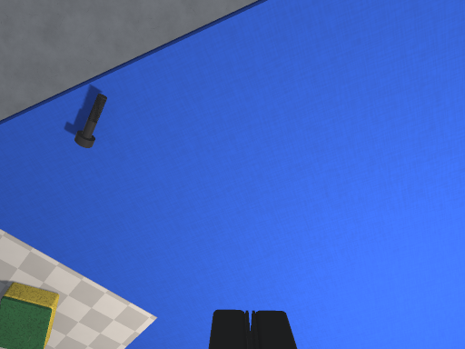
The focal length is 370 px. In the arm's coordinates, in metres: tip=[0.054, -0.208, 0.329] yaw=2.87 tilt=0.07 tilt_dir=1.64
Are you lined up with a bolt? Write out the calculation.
Bolt: at (91, 124)
Where the gripper would land: (224, 94)
Gap right in the image ≈ -0.133 m
Gap up in the image ≈ -0.026 m
Image right, in the arm's axes = (cos(yaw), sin(yaw)) = (cos(2.87), sin(2.87)) = (-0.963, 0.268)
Image up, in the arm's axes = (-sin(yaw), cos(yaw)) = (-0.268, -0.963)
Move = gap right × image right + gap up × image up = -0.133 × (-0.963, 0.268) + (-0.026) × (-0.268, -0.963) = (0.135, -0.011) m
New position = tip + move = (0.054, -0.208) + (0.135, -0.011) = (0.189, -0.219) m
Length of the move = √(0.135² + (-0.011)²) = 0.135 m
Lined up (within 0.02 m)? 0.135 ≥ 0.02, so no
